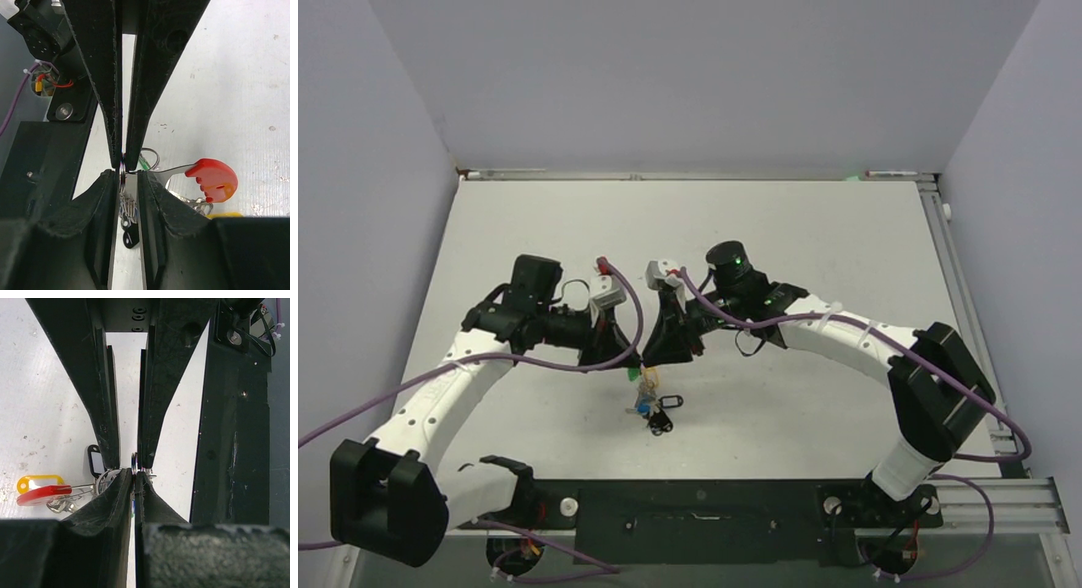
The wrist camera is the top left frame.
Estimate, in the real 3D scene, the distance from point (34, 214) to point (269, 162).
0.306 meters
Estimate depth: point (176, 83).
0.374 meters
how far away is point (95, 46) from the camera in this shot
0.098 meters
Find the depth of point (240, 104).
0.335 meters
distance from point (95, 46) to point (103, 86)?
0.018 meters
